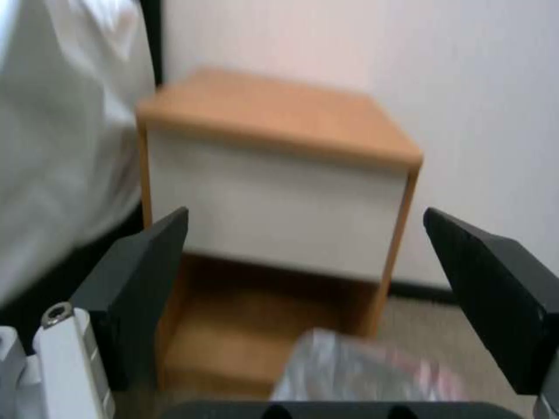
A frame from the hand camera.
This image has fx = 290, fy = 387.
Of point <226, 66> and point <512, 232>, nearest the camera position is point <226, 66>.
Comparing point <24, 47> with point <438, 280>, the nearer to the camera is point <24, 47>.
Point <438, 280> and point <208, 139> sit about 30.1 inches from each other.
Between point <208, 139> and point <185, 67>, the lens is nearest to point <208, 139>.
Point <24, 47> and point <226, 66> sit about 20.3 inches from each other.
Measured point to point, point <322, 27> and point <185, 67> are 12.7 inches apart.
